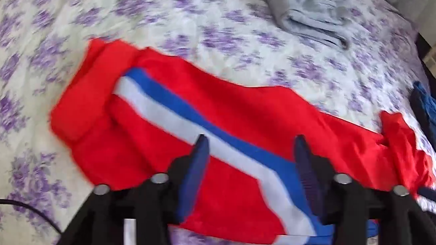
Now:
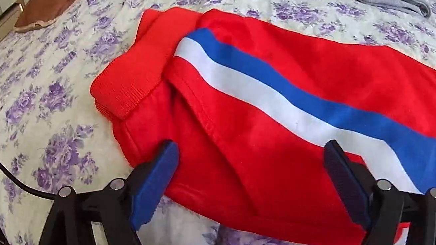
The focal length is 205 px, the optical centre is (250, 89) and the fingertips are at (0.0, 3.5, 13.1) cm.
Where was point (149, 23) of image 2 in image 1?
[95, 55]
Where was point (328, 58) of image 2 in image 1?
[236, 100]
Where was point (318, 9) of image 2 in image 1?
[241, 37]
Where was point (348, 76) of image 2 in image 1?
[252, 117]
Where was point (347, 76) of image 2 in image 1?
[251, 116]
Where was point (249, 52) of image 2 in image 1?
[175, 92]
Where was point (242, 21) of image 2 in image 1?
[171, 61]
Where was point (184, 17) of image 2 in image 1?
[124, 52]
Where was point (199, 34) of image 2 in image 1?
[136, 72]
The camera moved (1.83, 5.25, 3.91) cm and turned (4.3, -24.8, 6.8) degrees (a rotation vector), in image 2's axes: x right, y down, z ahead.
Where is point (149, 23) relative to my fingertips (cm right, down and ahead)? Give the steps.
Same point in image 1: (95, 55)
Lens distortion: too large to triangulate
Depth ~ 14.9 cm
Right of the camera ~ -8.4 cm
Down from the camera ~ -5.5 cm
Offset = (right, down, depth) - fingertips = (-8.4, -5.5, 14.9) - (0.0, 3.5, 13.1) = (-8.4, -9.0, 1.8) cm
Between the fingers? no
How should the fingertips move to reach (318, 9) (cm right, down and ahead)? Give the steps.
Same point in image 1: (241, 37)
Lens distortion: too large to triangulate
Depth ~ 28.2 cm
Right of the camera ~ 10.2 cm
Down from the camera ~ -12.2 cm
Offset = (right, down, depth) - fingertips = (10.2, -12.2, 28.2) - (0.0, 3.5, 13.1) = (10.2, -15.7, 15.1) cm
Between the fingers? no
